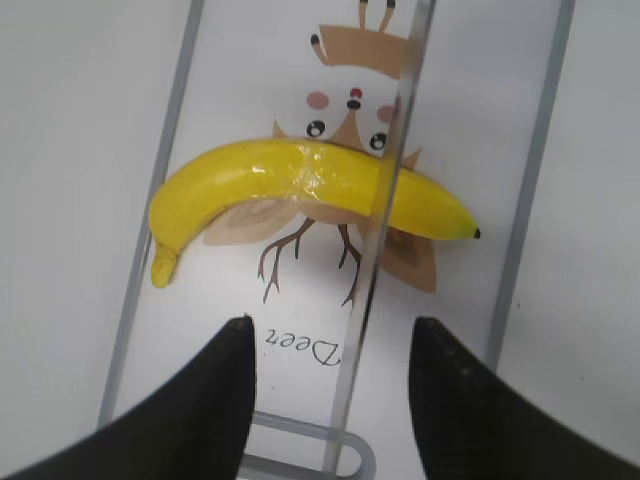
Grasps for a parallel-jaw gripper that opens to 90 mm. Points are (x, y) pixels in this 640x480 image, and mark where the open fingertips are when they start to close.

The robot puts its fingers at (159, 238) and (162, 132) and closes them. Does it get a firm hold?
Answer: No

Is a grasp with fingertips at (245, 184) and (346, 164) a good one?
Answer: No

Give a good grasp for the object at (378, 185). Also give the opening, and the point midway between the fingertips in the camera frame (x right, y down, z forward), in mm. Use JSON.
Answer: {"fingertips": [[289, 124], [306, 225]], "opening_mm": 60, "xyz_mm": [-14, -30, 288]}

